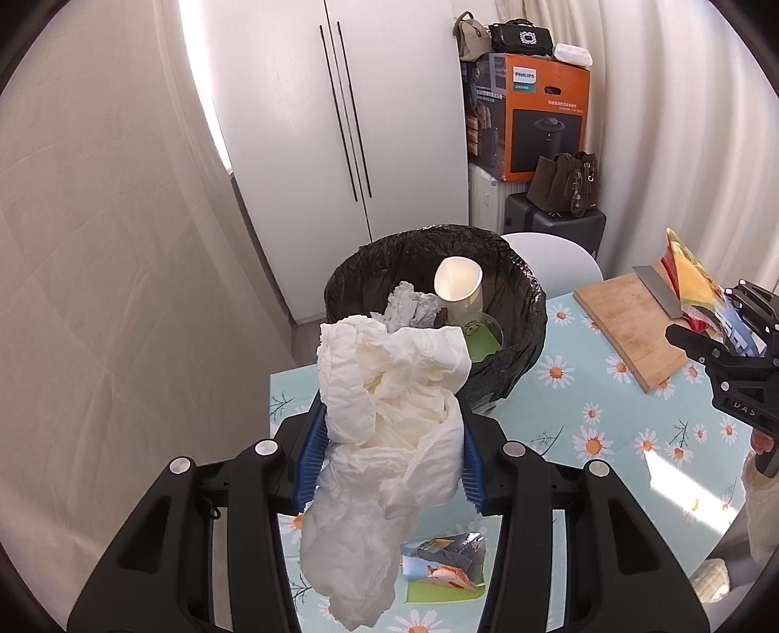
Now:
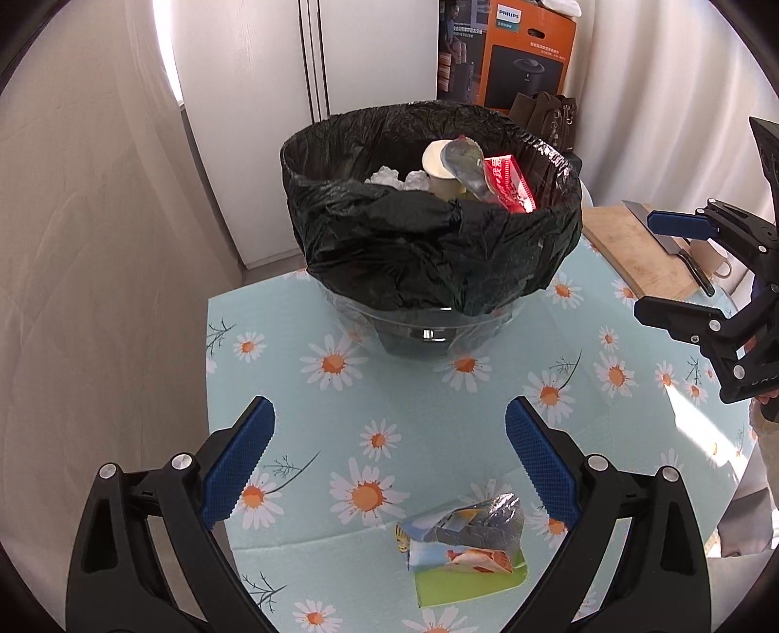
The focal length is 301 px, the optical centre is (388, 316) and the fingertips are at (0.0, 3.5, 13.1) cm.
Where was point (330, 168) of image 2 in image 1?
[362, 290]
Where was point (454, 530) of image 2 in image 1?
[432, 552]
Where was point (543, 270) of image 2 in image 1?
[500, 389]
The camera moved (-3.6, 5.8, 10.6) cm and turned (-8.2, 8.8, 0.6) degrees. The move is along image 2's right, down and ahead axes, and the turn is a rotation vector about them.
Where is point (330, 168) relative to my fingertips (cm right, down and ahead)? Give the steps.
Same point in image 1: (362, 290)
Lens distortion: too large to triangulate
Depth by eye ≈ 26.9 cm
Right of the camera ≈ -5.8 cm
Down from the camera ≈ -14.7 cm
Offset = (right, down, depth) - fingertips = (-5.8, -14.7, 26.9) - (0.0, 3.5, 13.1) = (-5.8, -18.2, 13.8) cm
Between the fingers? no
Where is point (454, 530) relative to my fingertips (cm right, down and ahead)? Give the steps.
Same point in image 1: (432, 552)
Lens distortion: significant, but it mostly cancels in the depth
Corrected for the turn = (432, 552) rotated by (8.2, -8.8, -0.6) degrees = (386, 487)
Shift in x = 386 - 454 = -68 px
Pixels from centre = 386 - 388 = -2 px
Depth = (focal length · move right - pixels from centre · move ahead) / shift = (301 · (-3.6) - (-2) · 10.6) / (-68) = (-1083.6 - (-21.2)) / (-68) = -1062.4 / (-68) = 15.6 cm
Right of the camera ≈ 4.2 cm
Down from the camera ≈ 13.9 cm
Offset = (right, down, depth) - fingertips = (4.2, 13.9, 15.6) - (0.0, 3.5, 13.1) = (4.2, 10.4, 2.5) cm
Between the fingers? no
